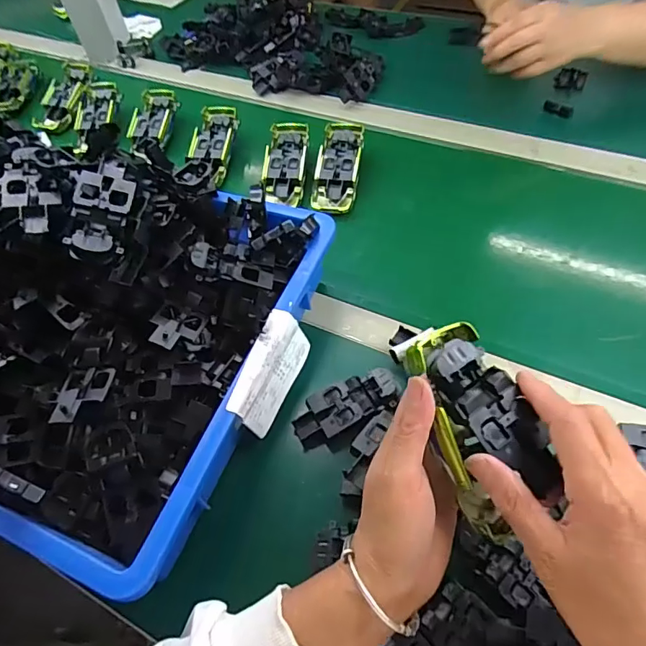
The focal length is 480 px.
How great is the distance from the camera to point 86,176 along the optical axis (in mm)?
407

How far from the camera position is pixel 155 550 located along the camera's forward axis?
319 millimetres

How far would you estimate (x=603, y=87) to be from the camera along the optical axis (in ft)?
2.359

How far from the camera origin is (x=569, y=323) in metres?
0.484

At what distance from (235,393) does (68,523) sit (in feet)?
0.508

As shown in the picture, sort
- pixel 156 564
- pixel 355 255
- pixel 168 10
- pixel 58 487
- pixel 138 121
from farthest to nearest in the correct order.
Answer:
pixel 168 10, pixel 138 121, pixel 355 255, pixel 58 487, pixel 156 564

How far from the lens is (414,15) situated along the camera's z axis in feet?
2.782

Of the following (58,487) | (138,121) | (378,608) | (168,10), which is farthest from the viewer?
(168,10)

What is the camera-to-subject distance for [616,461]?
0.785ft

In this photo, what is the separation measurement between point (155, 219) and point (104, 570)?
0.947 feet

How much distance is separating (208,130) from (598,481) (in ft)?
2.110

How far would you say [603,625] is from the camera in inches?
8.52

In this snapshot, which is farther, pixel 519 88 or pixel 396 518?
pixel 519 88

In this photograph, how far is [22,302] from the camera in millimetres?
399

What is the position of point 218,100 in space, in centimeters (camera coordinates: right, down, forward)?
(-16.2, -34.5, 74.3)

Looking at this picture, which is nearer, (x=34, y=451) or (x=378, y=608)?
(x=378, y=608)

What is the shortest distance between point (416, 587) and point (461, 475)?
67 mm

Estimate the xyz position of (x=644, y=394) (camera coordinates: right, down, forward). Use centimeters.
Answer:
(30.4, 6.7, 45.2)

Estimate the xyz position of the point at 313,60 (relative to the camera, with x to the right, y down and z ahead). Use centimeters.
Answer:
(-1.4, -41.9, 76.3)

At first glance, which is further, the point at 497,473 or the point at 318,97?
the point at 318,97

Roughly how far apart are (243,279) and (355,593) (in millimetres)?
272

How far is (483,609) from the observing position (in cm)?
33.4

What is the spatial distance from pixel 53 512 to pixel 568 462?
35.2 centimetres
